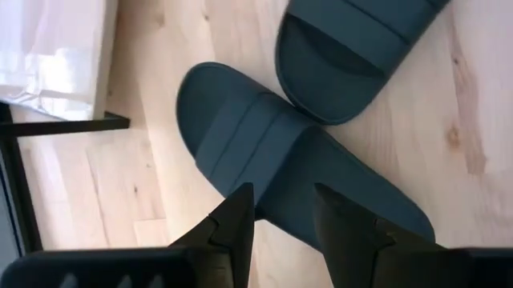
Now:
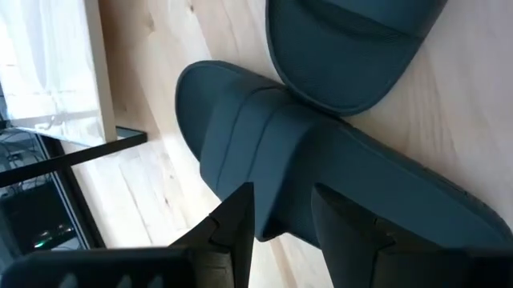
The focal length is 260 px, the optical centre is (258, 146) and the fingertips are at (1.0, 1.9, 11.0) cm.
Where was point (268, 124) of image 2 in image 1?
[271, 124]
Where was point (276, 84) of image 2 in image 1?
[273, 92]
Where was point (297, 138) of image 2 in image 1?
[293, 140]
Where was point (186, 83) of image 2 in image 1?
[194, 79]
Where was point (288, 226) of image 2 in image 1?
[267, 214]
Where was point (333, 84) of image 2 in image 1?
[323, 99]
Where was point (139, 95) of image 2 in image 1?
[130, 81]
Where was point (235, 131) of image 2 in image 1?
[239, 129]
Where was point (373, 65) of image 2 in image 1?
[353, 90]
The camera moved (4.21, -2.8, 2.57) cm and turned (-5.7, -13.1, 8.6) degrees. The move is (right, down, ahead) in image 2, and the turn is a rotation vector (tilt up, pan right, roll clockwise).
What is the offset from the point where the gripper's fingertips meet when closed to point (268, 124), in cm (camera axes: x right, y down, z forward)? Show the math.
Same point in image 1: (271, 124)
Lens distortion: small
Without the rotation = (271, 124) rotated by (5.7, 13.1, -8.6) degrees = (327, 90)
Parallax in x = 327 - 268 = 59 px
Pixels from centre = 327 - 258 = 69 px
Depth = (focal length × move right - pixels from centre × move ahead) / parallax = (260 × 4.21 - 69 × 2.57) / 59 = (1094.6 - 177.33) / 59 = 917.27 / 59 = 15.5 cm
Right of the camera = (x - centre x) × depth / focal length = (268 - 258) × 15.5 / 260 = 0.6 cm
Down from the camera = (y - centre y) × depth / focal length = (124 - 146) × 15.5 / 260 = -1.3 cm
Offset = (right, down, depth) - fingertips = (0.6, -1.3, 15.5) - (1.0, 1.9, 11.0) = (-0.4, -3.2, 4.5) cm
Is that point where the fingertips would close? no
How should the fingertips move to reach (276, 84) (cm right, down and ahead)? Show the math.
Same point in image 1: (273, 92)
Lens distortion: small
Without the rotation = (273, 92) rotated by (5.7, 13.1, -8.6) degrees = (325, 55)
Parallax in x = 325 - 276 = 49 px
Pixels from centre = 325 - 258 = 67 px
Depth = (focal length × move right - pixels from centre × move ahead) / parallax = (260 × 4.21 - 67 × 2.57) / 49 = (1094.6 - 172.19) / 49 = 922.41 / 49 = 18.8 cm
Right of the camera = (x - centre x) × depth / focal length = (276 - 258) × 18.8 / 260 = 1.3 cm
Down from the camera = (y - centre y) × depth / focal length = (84 - 146) × 18.8 / 260 = -4.5 cm
Offset = (right, down, depth) - fingertips = (1.3, -4.5, 18.8) - (1.0, 1.9, 11.0) = (0.3, -6.4, 7.8) cm
Is that point where the fingertips would close? no
